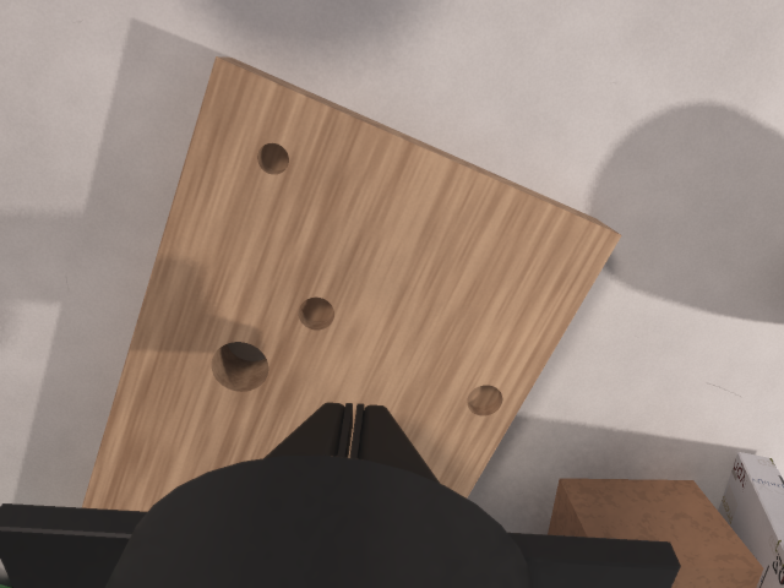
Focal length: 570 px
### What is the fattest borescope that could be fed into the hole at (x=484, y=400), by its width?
Approx. 0.012 metres

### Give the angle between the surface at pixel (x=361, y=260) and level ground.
Approx. 0°

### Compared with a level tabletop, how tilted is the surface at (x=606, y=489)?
Approx. 90°

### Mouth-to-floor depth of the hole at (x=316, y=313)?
Approx. 0.007 metres

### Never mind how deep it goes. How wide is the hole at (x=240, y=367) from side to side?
Approx. 0.017 metres

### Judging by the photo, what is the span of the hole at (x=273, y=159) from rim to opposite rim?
Approx. 0.008 metres

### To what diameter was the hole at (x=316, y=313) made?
Approx. 0.011 metres

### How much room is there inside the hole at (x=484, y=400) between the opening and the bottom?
Approx. 0.005 metres

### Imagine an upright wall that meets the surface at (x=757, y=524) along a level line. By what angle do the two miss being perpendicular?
Approx. 72°

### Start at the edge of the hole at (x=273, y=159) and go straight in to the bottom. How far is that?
Approx. 0.007 metres

